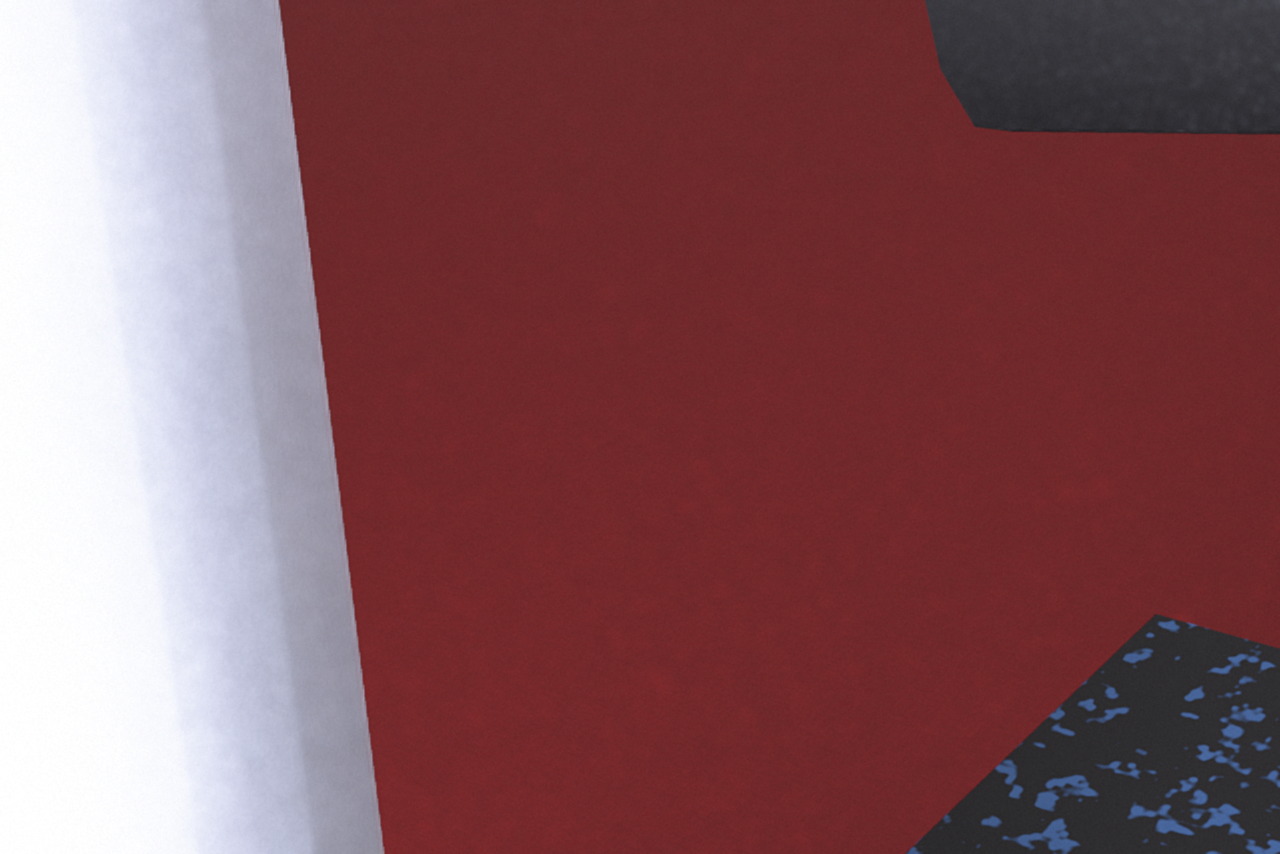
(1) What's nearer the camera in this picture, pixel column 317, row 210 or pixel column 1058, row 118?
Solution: pixel column 1058, row 118
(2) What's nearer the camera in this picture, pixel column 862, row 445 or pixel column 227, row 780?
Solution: pixel column 227, row 780
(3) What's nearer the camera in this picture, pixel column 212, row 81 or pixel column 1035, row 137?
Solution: pixel column 212, row 81
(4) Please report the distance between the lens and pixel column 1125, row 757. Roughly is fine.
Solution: 71 cm
